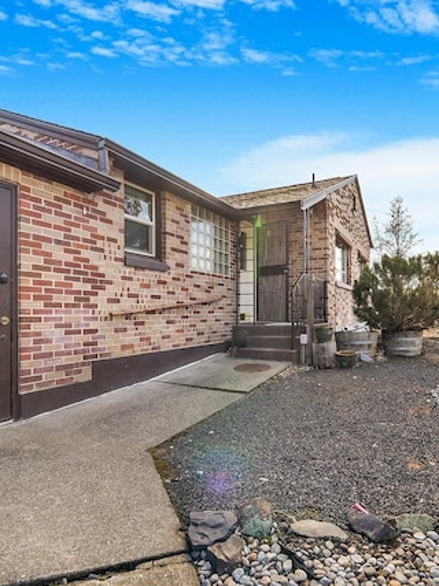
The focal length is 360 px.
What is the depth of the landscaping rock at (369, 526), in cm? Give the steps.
Edge pixels: (347, 514), (394, 540)
True span ≈ 32.1 cm
Span in the image = √((394 − 347)² + (540 − 514)²) = 54 px
Depth = focal length × true span ÷ span in the image = 360 × 32.1 ÷ 54 = 214.0 cm
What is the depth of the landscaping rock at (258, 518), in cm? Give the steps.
Edge pixels: (256, 498), (256, 538)
True span ≈ 24.2 cm
Span in the image = 538 − 498 = 40 px
Depth = focal length × true span ÷ span in the image = 360 × 24.2 ÷ 40 = 217.8 cm
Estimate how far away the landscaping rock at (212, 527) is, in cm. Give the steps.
Edge pixels: (186, 529), (235, 529)
True span ≈ 28.6 cm
Span in the image = 235 − 186 = 49 px
Depth = focal length × true span ÷ span in the image = 360 × 28.6 ÷ 49 = 210.1 cm
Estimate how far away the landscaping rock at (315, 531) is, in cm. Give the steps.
Edge pixels: (289, 526), (347, 534)
True span ≈ 35.1 cm
Span in the image = √((347 − 289)² + (534 − 526)²) = 59 px
Depth = focal length × true span ÷ span in the image = 360 × 35.1 ÷ 59 = 214.2 cm
